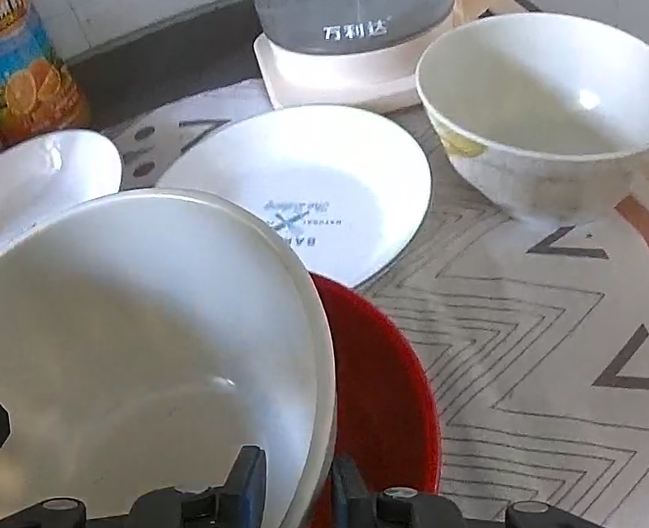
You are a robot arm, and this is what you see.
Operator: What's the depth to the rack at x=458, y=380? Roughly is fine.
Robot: This photo doesn't show any rack.
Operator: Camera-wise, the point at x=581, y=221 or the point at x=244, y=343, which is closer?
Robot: the point at x=244, y=343
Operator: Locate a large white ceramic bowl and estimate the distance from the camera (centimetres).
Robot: x=112, y=367, 20 cm
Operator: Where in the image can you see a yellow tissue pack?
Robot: I can't find the yellow tissue pack in this picture.
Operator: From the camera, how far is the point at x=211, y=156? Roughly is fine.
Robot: 38 cm
